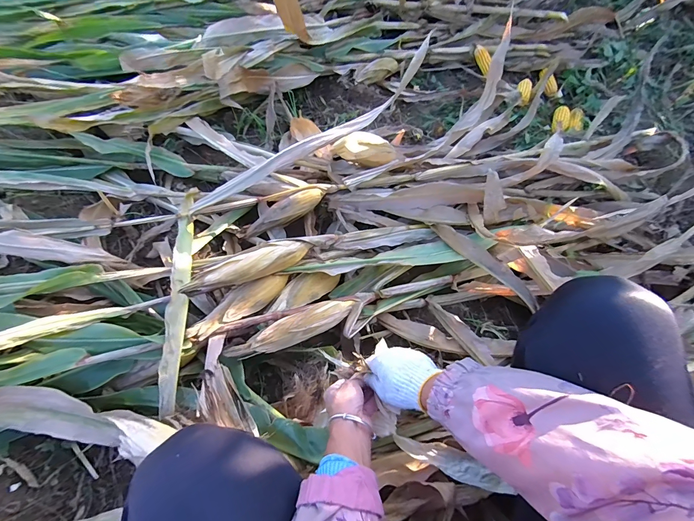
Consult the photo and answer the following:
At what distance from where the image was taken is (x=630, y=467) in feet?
0.772

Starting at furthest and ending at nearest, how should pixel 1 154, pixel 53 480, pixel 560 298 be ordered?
pixel 1 154 > pixel 53 480 > pixel 560 298

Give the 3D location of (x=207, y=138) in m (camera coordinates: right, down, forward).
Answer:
(-0.392, -0.342, 0.936)

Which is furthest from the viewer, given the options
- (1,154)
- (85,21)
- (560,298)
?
(85,21)

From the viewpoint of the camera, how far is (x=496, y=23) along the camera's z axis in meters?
1.323

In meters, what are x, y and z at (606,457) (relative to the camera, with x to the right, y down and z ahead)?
(0.193, 0.147, 0.249)

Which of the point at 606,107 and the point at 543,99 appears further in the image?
the point at 543,99

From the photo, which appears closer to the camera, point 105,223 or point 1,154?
point 105,223

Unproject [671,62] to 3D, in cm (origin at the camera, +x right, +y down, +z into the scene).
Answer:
(136.6, -83.3, 140.4)

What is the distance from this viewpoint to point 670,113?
4.104 feet

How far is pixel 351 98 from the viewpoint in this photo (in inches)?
46.85

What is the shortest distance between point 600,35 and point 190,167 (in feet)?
5.262

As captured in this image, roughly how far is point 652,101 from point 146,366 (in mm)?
1885

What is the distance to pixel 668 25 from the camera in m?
1.493

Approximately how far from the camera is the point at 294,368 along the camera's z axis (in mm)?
737

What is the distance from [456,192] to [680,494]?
0.723m

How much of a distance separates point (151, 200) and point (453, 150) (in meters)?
0.879

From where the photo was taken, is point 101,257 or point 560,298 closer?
point 560,298

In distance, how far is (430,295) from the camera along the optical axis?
801 millimetres

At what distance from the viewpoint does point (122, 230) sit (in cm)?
92.2

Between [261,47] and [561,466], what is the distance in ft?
4.070

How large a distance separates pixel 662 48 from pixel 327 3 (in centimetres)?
147.8

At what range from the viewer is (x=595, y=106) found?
1.257 m
